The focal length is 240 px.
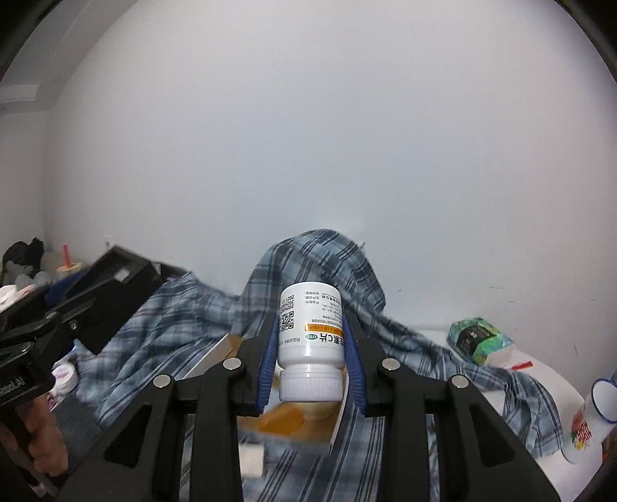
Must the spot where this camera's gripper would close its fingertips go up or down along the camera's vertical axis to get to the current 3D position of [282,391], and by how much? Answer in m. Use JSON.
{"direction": "down", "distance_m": 0.023}

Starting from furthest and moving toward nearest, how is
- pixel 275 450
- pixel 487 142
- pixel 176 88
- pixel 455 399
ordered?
pixel 176 88 → pixel 487 142 → pixel 275 450 → pixel 455 399

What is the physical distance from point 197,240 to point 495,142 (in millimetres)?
824

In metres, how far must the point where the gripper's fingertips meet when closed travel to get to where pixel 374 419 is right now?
0.262

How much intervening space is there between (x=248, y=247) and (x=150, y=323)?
0.309 meters

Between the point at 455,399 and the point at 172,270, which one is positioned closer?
the point at 455,399

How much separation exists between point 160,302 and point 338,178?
49.1 centimetres

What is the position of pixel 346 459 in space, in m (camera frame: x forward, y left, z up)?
(0.215, -0.049, -0.251)

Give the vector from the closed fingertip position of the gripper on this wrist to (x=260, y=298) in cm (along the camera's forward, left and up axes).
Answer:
(29.2, 8.7, -3.7)

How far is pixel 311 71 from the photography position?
437mm

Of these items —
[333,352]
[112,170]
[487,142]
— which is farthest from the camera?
[112,170]

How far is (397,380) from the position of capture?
0.215ft

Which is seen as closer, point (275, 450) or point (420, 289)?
point (275, 450)

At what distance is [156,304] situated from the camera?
1.499 ft

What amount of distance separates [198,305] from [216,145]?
1.342 ft

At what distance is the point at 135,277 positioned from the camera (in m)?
0.111

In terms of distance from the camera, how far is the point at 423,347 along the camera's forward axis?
351 mm

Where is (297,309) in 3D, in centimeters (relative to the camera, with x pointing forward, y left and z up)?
(11.0, 0.5, -2.4)

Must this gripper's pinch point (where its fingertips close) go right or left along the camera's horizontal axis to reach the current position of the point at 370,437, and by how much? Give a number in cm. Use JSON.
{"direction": "right", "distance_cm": 8.4}

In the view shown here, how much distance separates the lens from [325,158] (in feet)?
1.605

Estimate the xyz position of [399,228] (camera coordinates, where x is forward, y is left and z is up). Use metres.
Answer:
(0.485, -0.199, 0.065)

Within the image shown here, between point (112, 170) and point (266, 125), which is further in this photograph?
point (112, 170)

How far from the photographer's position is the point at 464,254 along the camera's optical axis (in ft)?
1.496

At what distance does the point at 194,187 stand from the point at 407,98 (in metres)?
0.594

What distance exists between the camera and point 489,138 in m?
0.368

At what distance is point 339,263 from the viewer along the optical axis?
39.5 cm
